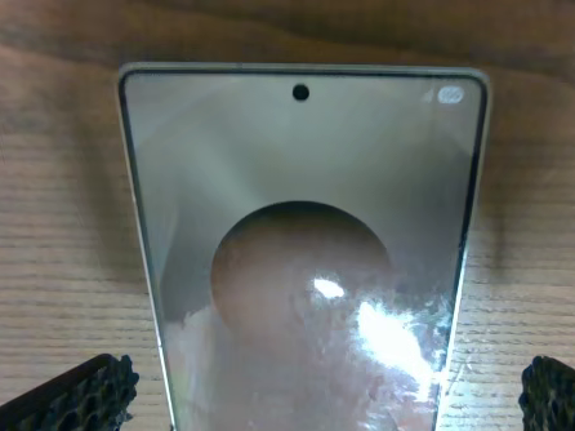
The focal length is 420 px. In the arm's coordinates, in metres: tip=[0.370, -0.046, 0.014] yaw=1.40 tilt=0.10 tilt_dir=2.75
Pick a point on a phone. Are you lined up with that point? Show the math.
Phone: at (306, 165)
Going straight down, the gripper lands at: (323, 341)
Error right in the image ≈ -0.004 m
Error up in the image ≈ 0.046 m
Image right, in the arm's axes = (cos(yaw), sin(yaw)) = (cos(1.40), sin(1.40)) = (0.170, 0.985)
Image up, in the arm's axes = (-sin(yaw), cos(yaw)) = (-0.985, 0.170)
Move = error right × image right + error up × image up = -0.004 × (0.170, 0.985) + 0.046 × (-0.985, 0.170) = (-0.046, 0.004) m
Goal = tip + move = (0.370, -0.046) + (-0.046, 0.004) = (0.324, -0.042) m
Distance to move = √((-0.046)² + 0.004²) = 0.046 m
Lined up (within 0.02 m)? 0.046 ≥ 0.02, so no
